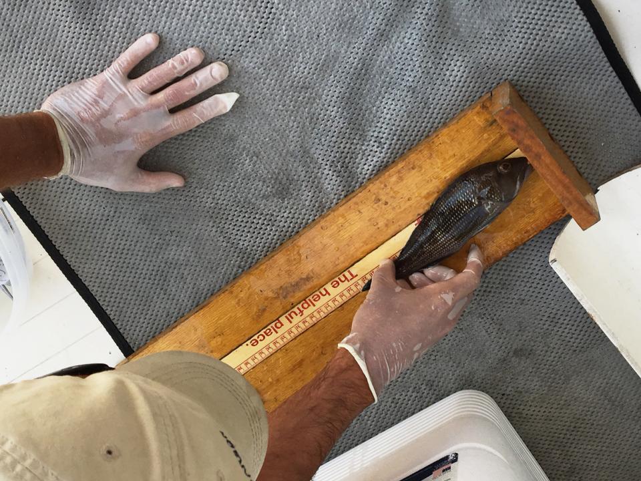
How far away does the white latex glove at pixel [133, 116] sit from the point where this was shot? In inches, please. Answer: About 34.6 in
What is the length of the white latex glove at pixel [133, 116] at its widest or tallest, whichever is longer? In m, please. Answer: About 0.215 m
